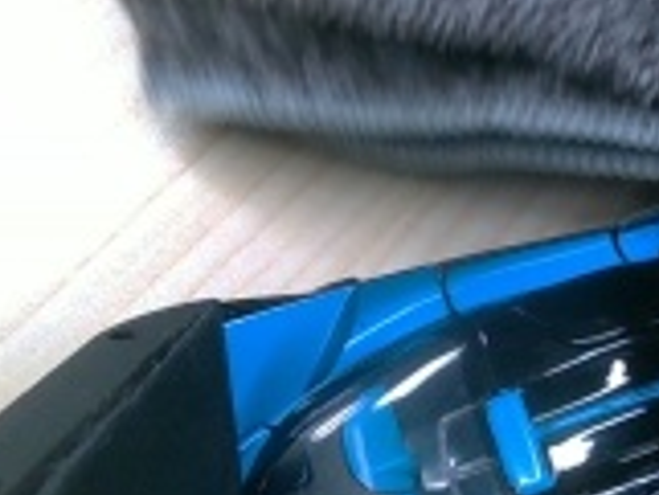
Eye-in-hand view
Where along the depth axis is point (407, 308), counting from the camera?
11.4 centimeters.

how far between point (210, 492) and point (239, 55)
8.6 centimeters.

If you measured straight from point (431, 47) to point (26, 349) with a ruler, what would you get?
7.7 centimeters.

Please tell me the depth of point (239, 55) as seen from the camera.
15.5 centimeters.

how far is it point (14, 439) to point (493, 173)
10.3 centimeters.

